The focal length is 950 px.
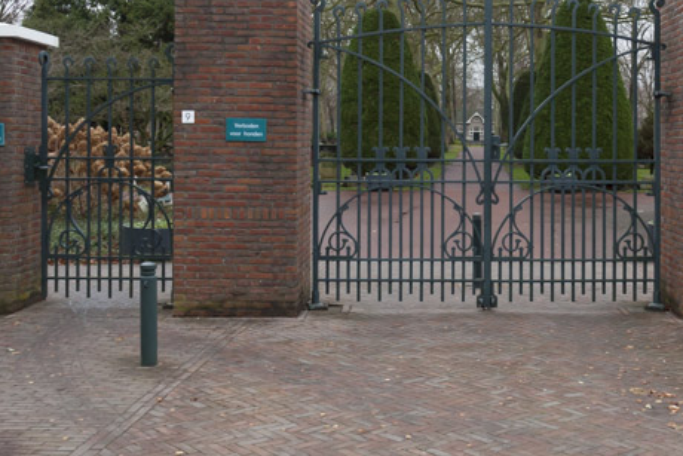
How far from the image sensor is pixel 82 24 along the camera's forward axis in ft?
108

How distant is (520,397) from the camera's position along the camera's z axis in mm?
6567

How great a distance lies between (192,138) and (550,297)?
165 inches

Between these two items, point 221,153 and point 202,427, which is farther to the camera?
point 221,153

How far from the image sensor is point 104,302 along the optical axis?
10.5m

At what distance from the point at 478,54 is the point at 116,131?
11862 mm

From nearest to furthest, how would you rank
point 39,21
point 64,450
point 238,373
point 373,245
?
point 64,450
point 238,373
point 373,245
point 39,21

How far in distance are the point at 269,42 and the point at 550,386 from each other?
4.32m

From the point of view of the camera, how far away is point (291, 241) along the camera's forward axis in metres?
9.25

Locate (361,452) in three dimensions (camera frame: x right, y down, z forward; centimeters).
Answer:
(13, 127, 553)

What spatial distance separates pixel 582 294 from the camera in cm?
1026

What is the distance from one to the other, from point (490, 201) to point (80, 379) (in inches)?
160

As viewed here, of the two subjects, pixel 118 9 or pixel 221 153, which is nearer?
pixel 221 153

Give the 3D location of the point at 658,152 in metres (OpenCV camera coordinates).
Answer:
(3.18, -0.75, 9.23)

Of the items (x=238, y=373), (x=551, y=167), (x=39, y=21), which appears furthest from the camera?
(x=39, y=21)

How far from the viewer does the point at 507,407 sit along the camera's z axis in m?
6.34

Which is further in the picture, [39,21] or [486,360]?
[39,21]

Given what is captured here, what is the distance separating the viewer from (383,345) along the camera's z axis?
827 centimetres

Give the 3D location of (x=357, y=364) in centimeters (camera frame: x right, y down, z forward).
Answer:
(14, 106, 759)

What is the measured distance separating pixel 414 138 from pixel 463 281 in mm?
15524

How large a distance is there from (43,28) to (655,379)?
3023 cm

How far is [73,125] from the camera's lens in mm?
21437

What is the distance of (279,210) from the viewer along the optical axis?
921 centimetres
